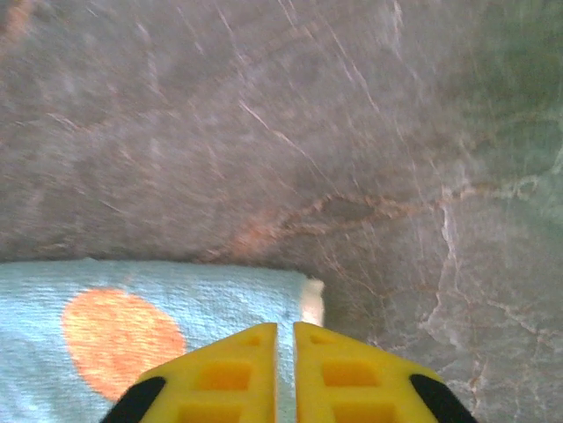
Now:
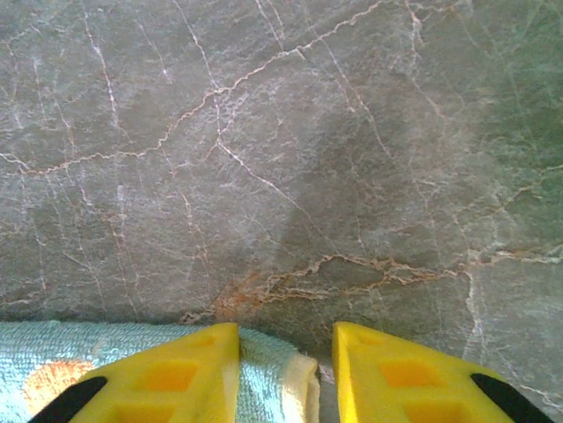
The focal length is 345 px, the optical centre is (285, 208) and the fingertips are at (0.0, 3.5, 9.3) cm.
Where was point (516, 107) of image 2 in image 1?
[475, 73]
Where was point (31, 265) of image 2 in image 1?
[69, 212]
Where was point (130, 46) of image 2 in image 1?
[170, 25]
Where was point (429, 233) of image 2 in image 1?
[411, 174]
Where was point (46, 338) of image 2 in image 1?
[83, 270]
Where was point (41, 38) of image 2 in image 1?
[94, 17]
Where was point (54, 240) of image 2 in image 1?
[92, 188]
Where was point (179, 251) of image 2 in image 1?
[203, 195]
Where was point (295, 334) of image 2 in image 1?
[301, 265]
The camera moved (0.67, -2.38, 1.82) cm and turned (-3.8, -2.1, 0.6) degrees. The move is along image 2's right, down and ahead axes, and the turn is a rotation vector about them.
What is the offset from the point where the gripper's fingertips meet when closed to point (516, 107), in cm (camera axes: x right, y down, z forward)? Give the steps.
Same point in image 1: (475, 73)
Lens distortion: small
With the camera's turn undone = (475, 73) rotated by (3.8, 2.1, -0.6) degrees = (496, 40)
Disparity in y = 40 - 107 = -67 px
Pixels from centre = 40 - 208 = -168 px
Depth = (focal length * move down - pixels from centre * move ahead) / disparity = (345 * (-2.38) - (-168) * 1.82) / (-67) = (-821.1 - (-305.76)) / (-67) = -515.34 / (-67) = 7.7 cm
Right of the camera = (x - centre x) * depth / focal length = (516 - 285) * 7.7 / 345 = 5.2 cm
Down from the camera = (y - centre y) * depth / focal length = (107 - 208) * 7.7 / 345 = -2.3 cm
Offset = (right, down, depth) - fingertips = (5.2, -2.3, 7.7) - (0.0, 3.5, 9.3) = (5.2, -5.8, -1.6) cm
Would the fingertips close on that exact spot? no
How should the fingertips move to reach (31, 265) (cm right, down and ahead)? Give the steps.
Same point in image 1: (69, 212)
Lens distortion: small
With the camera's turn undone = (69, 212) rotated by (3.8, 2.1, -0.6) degrees = (86, 191)
Disparity in y = 191 - 265 = -74 px
Pixels from centre = 191 - 208 = -17 px
Depth = (focal length * move down - pixels from centre * move ahead) / disparity = (345 * (-2.38) - (-17) * 1.82) / (-74) = (-821.1 - (-30.94)) / (-74) = -790.16 / (-74) = 10.7 cm
Right of the camera = (x - centre x) * depth / focal length = (31 - 285) * 10.7 / 345 = -7.9 cm
Down from the camera = (y - centre y) * depth / focal length = (265 - 208) * 10.7 / 345 = 1.8 cm
Offset = (right, down, depth) - fingertips = (-7.9, 1.8, 10.7) - (0.0, 3.5, 9.3) = (-7.9, -1.7, 1.4) cm
Would the fingertips close on that exact spot? no
